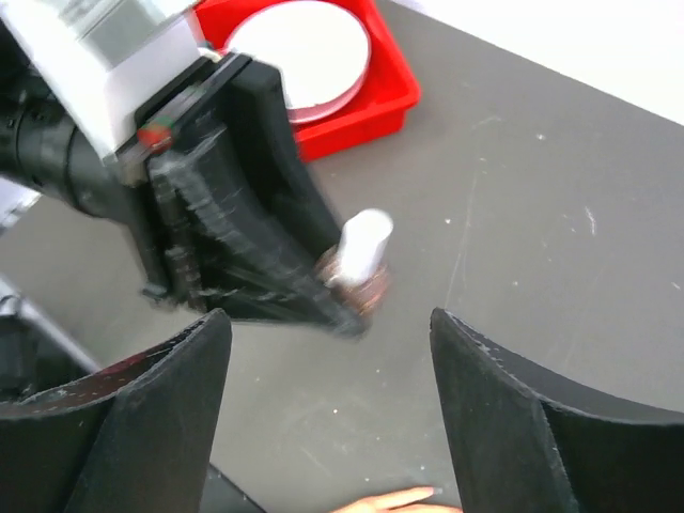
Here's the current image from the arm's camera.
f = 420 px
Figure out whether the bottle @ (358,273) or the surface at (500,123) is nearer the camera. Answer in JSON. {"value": "bottle @ (358,273)"}
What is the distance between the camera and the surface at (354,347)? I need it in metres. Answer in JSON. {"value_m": 0.499}
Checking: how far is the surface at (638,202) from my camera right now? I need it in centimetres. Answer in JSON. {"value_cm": 53.5}
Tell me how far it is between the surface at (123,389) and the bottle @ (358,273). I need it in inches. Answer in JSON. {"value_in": 4.4}
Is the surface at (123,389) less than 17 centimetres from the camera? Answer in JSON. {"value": true}
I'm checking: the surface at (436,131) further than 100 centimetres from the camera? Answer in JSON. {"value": false}
